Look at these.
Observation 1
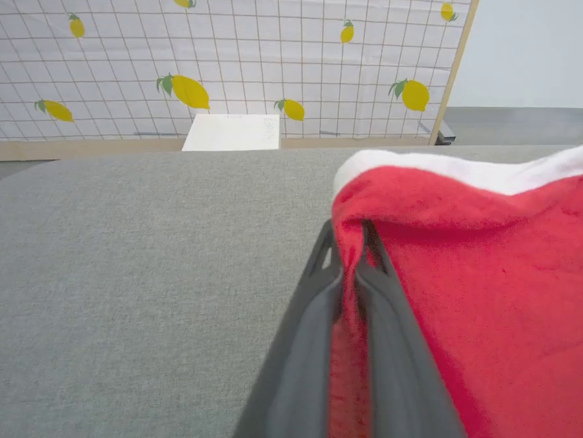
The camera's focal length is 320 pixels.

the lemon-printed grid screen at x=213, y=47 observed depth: 28.8 inches
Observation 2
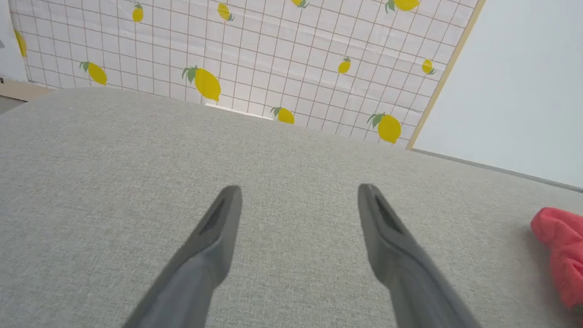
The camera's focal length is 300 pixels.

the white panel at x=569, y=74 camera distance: 38.5 inches
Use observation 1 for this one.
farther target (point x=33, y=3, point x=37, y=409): Point x=33, y=3
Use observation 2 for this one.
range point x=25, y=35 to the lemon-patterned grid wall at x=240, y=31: 25.5 inches
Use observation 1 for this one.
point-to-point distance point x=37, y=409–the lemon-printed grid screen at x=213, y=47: 28.7 inches
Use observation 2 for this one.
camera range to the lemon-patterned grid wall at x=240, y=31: 32.3 inches
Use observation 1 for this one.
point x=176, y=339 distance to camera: 9.0 inches
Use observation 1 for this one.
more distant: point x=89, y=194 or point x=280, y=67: Point x=280, y=67
